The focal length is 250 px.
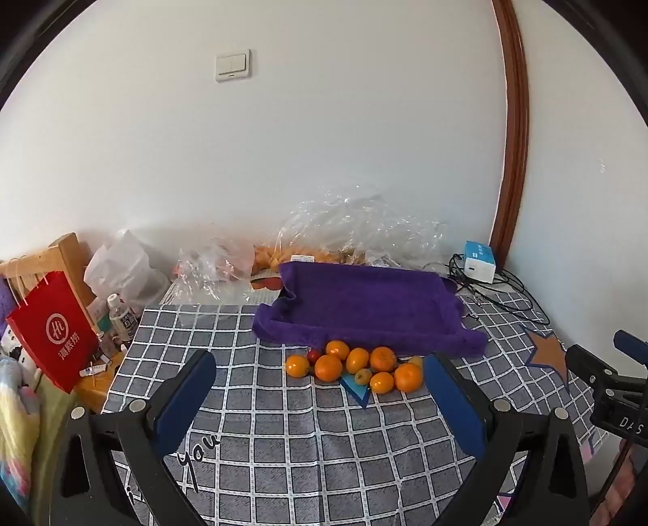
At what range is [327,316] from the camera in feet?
1.461

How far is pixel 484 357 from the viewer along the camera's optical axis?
348 millimetres

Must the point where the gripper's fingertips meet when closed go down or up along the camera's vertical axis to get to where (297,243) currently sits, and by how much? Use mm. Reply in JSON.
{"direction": "up", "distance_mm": 123}

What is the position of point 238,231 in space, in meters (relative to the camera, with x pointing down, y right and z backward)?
(-0.131, -0.218, -0.632)

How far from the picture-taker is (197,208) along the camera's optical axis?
1.930 ft

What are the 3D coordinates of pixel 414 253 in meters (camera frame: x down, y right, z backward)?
(-0.072, 0.245, -0.612)

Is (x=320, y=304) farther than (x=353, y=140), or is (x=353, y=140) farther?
(x=353, y=140)

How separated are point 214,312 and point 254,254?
17.0 centimetres

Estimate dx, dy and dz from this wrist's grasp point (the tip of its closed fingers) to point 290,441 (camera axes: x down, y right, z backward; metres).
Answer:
(0.157, -0.035, -0.120)

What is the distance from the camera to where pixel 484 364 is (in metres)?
0.337

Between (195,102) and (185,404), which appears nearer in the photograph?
(185,404)

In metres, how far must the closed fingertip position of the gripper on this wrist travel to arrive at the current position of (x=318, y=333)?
0.252

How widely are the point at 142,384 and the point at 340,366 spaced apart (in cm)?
31.0

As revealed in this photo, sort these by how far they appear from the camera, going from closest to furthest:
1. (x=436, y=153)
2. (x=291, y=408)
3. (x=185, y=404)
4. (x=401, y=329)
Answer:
(x=185, y=404), (x=291, y=408), (x=401, y=329), (x=436, y=153)

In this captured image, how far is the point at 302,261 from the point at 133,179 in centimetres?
55.0

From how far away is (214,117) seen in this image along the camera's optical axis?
1.544 ft

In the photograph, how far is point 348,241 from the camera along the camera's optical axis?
24.09 inches

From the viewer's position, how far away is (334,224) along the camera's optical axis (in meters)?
0.601

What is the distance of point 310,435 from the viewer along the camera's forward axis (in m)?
0.259

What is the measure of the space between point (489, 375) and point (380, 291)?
0.281 meters

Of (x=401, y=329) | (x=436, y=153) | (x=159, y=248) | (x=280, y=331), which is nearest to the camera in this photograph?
(x=280, y=331)

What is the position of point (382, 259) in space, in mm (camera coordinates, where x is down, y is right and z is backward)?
(-50, 143, -564)

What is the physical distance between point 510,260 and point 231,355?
83.4 centimetres

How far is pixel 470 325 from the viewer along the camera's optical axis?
419 mm

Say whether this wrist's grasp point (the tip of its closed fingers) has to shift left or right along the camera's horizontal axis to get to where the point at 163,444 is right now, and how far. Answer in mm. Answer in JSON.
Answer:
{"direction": "left", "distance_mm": 50}

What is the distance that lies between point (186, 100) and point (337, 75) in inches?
14.87

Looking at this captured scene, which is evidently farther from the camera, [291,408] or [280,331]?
[280,331]
